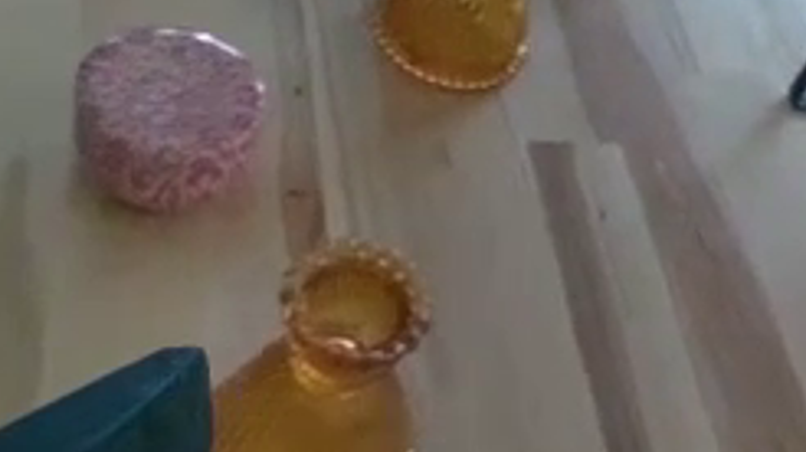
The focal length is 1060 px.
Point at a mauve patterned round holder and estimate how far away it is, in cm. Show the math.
Location: (165, 86)
Endpoints: (76, 121), (260, 121)
Apparent size = 260 - 76 = 184 px
Actual size ≈ 5.9 cm
Distance from the camera = focal length · actual size / apparent size = 1060 · 5.9 / 184 = 34.0 cm
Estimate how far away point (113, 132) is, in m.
0.35
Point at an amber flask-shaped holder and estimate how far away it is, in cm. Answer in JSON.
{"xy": [450, 18], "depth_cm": 44.4}
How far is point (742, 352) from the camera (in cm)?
41.3
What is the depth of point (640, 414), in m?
0.38
